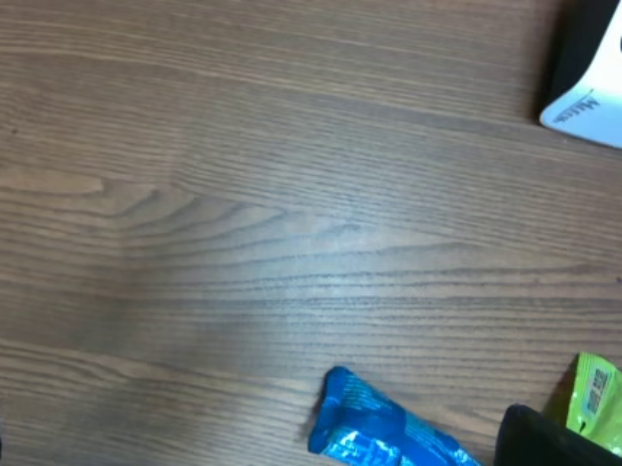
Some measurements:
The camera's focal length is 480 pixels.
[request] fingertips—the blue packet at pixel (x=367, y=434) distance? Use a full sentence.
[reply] Distance from the claw tips to the blue packet at pixel (x=367, y=434) is estimated at 243 millimeters.
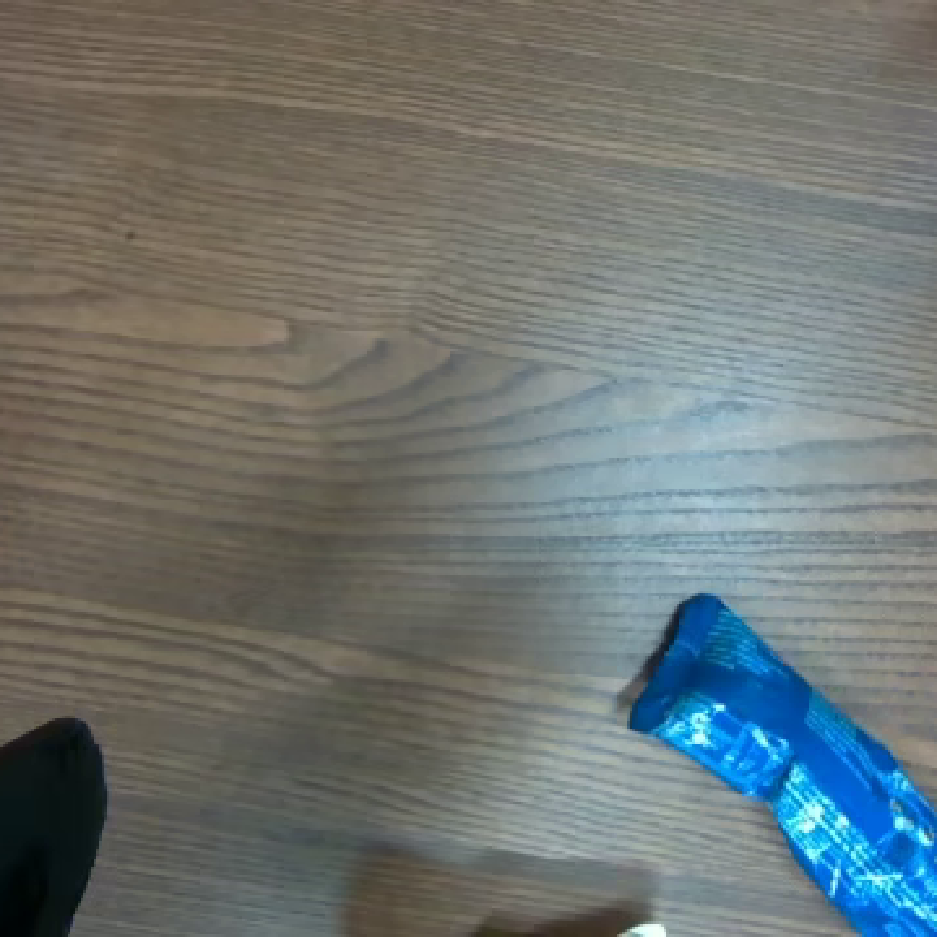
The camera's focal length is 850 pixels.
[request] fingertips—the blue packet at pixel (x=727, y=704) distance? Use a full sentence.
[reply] Distance from the claw tips to the blue packet at pixel (x=727, y=704) is estimated at 229 millimeters.
